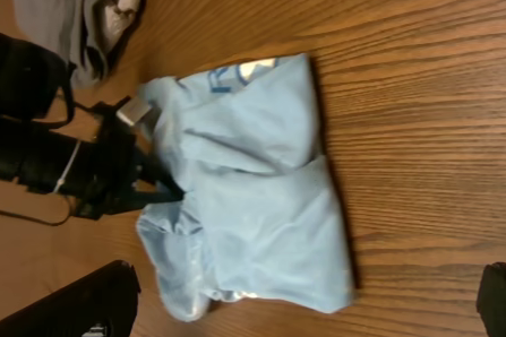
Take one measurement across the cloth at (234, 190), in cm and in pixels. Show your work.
Real size ≈ 21.6 cm
Edge pixels: (215, 69), (251, 297)
Apparent size = √((251 − 215)² + (297 − 69)²) = 231 px
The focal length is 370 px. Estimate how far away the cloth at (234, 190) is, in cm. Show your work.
Distance = focal length × real size / apparent size = 370 × 21.6 / 231 = 34.6 cm
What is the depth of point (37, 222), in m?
0.79
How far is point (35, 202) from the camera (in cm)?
78.3
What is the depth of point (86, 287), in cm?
7.5
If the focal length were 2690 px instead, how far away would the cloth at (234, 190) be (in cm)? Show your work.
Distance = focal length × real size / apparent size = 2690 × 21.6 / 231 = 251.5 cm
